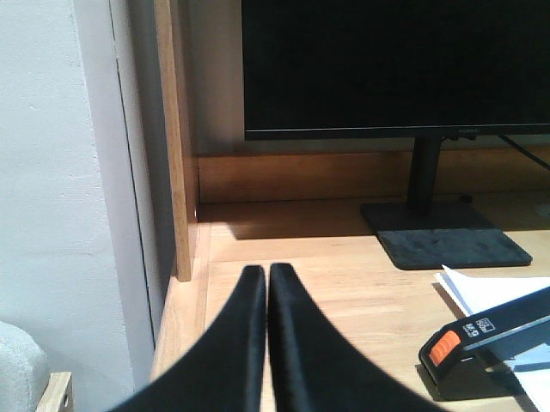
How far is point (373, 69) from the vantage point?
47.1 centimetres

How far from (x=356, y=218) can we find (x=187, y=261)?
0.28 m

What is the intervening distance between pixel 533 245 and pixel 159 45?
1.746 feet

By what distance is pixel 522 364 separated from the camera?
13.59 inches

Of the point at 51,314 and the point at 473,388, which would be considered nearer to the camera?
the point at 473,388

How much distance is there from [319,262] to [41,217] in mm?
319

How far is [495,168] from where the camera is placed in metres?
0.71

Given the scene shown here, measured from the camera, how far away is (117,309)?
49.2 centimetres

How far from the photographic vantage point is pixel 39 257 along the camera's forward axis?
1.502 ft

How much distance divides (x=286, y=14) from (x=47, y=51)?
9.24 inches

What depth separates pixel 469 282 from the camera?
485mm

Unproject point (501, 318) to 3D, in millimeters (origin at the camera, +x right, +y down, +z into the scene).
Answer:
(191, 103, 339)

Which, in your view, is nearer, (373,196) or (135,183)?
(135,183)

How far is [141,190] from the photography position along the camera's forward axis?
578mm

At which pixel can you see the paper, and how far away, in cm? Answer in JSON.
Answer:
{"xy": [491, 291], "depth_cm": 46.9}

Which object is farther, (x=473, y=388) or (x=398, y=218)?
(x=398, y=218)

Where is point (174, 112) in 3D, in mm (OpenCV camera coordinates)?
(-87, -75, 418)

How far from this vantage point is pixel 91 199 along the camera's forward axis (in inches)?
17.23
